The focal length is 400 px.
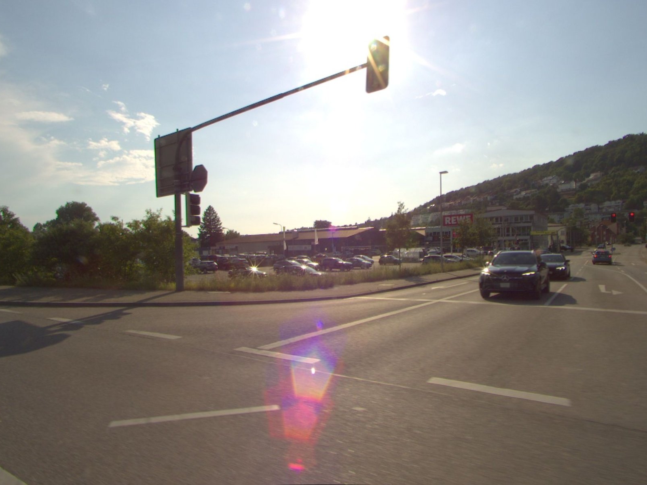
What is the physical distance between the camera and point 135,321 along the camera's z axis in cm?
867

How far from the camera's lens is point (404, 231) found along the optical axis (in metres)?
28.8

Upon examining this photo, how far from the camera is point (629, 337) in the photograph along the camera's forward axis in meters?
7.18

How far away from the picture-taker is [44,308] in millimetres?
10798

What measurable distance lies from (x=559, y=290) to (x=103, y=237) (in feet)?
62.1

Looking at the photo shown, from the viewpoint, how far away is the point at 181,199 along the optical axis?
46.8 feet

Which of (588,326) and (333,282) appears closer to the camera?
(588,326)

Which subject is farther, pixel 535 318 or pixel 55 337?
pixel 535 318

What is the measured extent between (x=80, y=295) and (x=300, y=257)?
59.2 m

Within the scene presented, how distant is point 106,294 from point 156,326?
5733 millimetres

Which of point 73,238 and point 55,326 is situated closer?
point 55,326

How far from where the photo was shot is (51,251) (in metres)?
15.2

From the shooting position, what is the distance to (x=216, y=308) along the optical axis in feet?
36.6

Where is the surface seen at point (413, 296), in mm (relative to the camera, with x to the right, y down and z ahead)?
(3452, 1993, 15126)

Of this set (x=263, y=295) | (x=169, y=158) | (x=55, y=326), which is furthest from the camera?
(x=169, y=158)

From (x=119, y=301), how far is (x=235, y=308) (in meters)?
3.38

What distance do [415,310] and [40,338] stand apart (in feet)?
27.7

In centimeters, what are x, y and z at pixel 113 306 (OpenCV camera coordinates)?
(-593, 174, 1118)

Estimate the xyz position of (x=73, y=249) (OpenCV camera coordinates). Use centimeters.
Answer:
(-979, 25, 1554)

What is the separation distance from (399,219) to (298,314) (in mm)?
21429

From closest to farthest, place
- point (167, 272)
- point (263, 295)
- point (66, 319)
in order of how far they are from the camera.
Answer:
point (66, 319), point (263, 295), point (167, 272)

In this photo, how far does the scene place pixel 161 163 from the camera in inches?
601

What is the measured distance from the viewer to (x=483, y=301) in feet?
43.1
